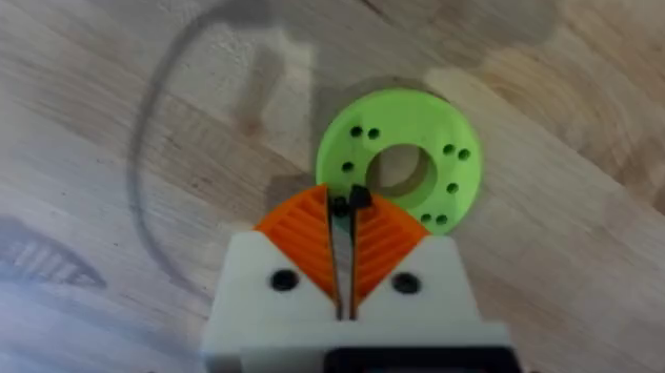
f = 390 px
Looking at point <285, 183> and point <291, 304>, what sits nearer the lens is point <291, 304>.
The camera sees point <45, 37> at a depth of 0.184 m.
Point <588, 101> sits 0.209 m from the camera.
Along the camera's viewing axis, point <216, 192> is 0.217 m out.
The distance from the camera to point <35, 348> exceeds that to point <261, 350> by 0.136 m.
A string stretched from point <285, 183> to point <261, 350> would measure 0.115 m.
